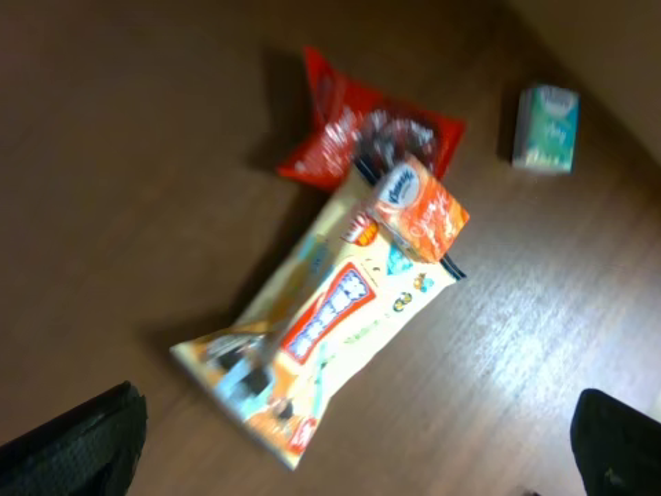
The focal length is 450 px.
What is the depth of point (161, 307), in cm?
36.0
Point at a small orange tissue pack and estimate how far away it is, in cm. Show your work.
Pixel: (413, 207)
Opposite edges: (384, 177), (450, 246)
Size in the image = sqrt((450 - 384)^2 + (246 - 177)^2) = 95 px
Physical size: about 7.7 cm
Distance = focal length * physical size / size in the image = 450 * 7.7 / 95 = 36.5 cm
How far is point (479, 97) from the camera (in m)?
0.434
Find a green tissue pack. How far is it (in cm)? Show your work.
Pixel: (548, 102)
Opposite edges: (540, 170), (552, 87)
Size in the image = sqrt((552 - 540)^2 + (170 - 87)^2) = 84 px
Physical size: about 8.1 cm
Distance = focal length * physical size / size in the image = 450 * 8.1 / 84 = 43.4 cm
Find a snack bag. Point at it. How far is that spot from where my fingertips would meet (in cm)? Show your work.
Where the fingertips would meet: at (356, 411), depth: about 9.5 cm
Snack bag: at (347, 290), depth: about 35.1 cm
Forward = object depth - fingertip depth = 35.1 - 9.5 = 25.6 cm
Right of the fingertips: about -0.7 cm
Down from the fingertips: about -0.1 cm
Distance = sqrt(forward^2 + right^2 + down^2) = sqrt(25.6^2 + (-0.7)^2 + (-0.1)^2) = 25.6 cm
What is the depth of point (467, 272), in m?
0.426
